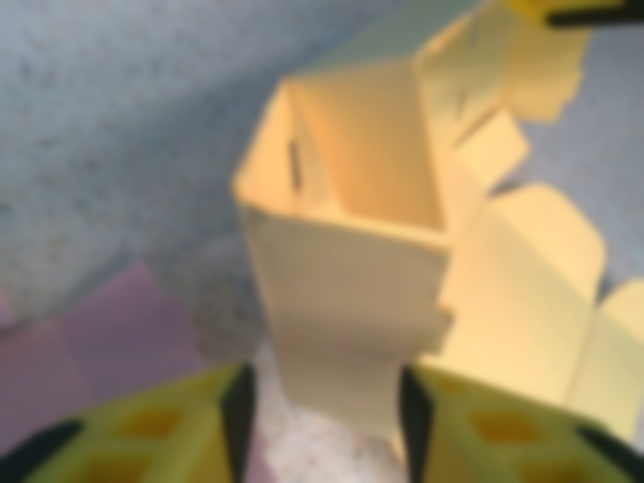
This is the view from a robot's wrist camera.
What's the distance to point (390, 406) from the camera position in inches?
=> 4.3 inches
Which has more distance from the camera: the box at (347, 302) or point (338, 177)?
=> point (338, 177)
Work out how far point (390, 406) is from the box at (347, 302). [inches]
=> 1.7 inches
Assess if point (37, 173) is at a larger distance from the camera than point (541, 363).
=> no
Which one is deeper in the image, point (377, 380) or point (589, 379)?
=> point (589, 379)
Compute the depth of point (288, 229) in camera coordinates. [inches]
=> 3.0 inches
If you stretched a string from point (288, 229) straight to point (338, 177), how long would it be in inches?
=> 1.7 inches
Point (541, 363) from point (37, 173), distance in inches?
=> 10.5 inches
